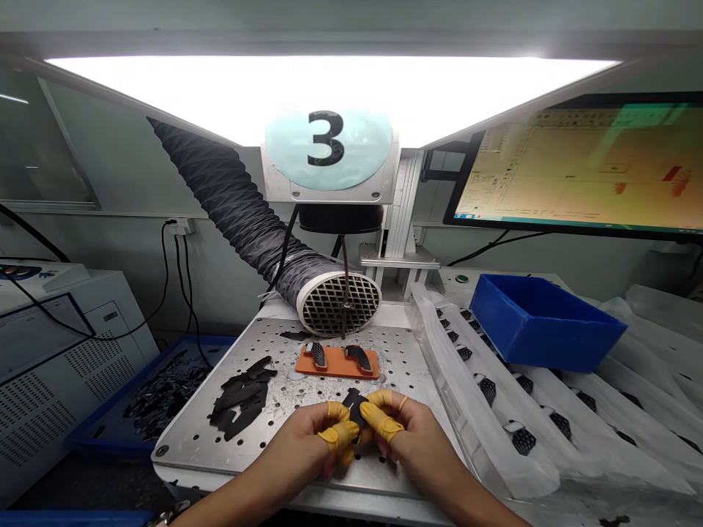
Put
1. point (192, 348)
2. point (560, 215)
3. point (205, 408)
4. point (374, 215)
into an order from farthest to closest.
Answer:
1. point (192, 348)
2. point (560, 215)
3. point (205, 408)
4. point (374, 215)

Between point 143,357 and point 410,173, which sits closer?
point 410,173

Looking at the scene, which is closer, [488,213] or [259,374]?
[259,374]

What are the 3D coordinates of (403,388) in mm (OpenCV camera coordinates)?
(71, 233, 337)

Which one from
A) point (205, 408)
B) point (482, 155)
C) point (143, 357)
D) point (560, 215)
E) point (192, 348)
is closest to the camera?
point (205, 408)

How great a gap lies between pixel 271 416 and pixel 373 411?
135 mm

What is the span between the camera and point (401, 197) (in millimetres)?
474

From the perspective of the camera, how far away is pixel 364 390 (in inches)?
12.82

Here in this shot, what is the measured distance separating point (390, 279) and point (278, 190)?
58.4cm

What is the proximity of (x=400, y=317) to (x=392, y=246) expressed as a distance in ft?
0.688

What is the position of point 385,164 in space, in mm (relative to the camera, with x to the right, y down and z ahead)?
(23, -90, 159)

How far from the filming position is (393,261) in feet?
1.702

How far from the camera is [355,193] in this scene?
170 millimetres

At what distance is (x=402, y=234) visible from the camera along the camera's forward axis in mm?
520

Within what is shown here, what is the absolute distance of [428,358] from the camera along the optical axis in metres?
0.396

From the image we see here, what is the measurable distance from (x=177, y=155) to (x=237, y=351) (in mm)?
551

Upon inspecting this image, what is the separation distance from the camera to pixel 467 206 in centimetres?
46.2

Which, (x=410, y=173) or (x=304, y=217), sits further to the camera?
(x=410, y=173)

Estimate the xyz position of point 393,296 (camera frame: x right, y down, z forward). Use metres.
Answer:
(0.107, 0.111, 0.609)

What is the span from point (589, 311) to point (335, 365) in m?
0.368

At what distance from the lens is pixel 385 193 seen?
16.9cm

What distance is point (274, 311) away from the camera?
0.507 meters

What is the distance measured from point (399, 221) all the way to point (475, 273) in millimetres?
337
